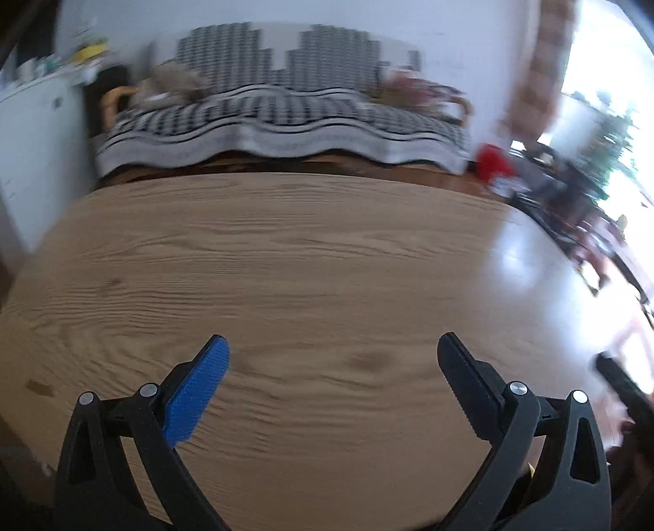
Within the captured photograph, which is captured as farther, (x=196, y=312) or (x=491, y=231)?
(x=491, y=231)

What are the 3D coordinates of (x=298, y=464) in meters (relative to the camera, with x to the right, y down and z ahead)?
(-0.023, 0.153, 0.153)

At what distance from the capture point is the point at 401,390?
0.208 meters

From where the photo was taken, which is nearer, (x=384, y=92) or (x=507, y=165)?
(x=384, y=92)

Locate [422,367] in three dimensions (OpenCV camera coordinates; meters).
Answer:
(0.093, 0.100, 0.226)

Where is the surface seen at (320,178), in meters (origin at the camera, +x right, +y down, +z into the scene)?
(-0.013, -0.166, 0.473)

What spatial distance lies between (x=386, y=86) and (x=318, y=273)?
142.2 cm

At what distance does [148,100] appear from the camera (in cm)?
77.2

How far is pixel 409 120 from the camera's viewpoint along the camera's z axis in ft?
3.069

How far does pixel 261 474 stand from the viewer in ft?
0.468

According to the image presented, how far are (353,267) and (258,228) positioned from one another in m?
0.143

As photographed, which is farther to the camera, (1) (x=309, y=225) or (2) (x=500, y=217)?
(2) (x=500, y=217)

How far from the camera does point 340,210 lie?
1.314 ft

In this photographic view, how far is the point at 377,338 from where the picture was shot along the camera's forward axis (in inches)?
9.71

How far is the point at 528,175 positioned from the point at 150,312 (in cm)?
303.6

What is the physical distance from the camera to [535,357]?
235mm

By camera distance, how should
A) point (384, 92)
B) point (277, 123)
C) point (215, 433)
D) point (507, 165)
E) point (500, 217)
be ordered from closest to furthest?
point (215, 433)
point (500, 217)
point (277, 123)
point (384, 92)
point (507, 165)

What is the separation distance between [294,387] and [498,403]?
0.176 metres

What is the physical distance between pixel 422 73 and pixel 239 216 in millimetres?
1630

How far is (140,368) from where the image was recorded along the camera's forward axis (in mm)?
182

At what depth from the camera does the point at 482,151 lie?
192.5 cm

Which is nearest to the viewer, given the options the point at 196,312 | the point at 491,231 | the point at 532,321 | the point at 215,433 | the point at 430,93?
the point at 215,433

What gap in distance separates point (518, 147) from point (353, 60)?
6.752 feet
